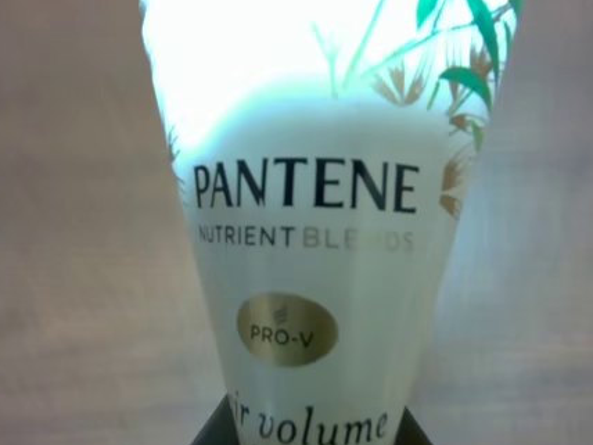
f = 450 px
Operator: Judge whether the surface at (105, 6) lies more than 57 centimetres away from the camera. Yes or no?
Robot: No.
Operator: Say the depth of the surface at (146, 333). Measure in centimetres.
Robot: ~24.0 centimetres.
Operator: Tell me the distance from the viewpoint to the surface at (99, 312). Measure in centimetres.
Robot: ~24.4 centimetres.
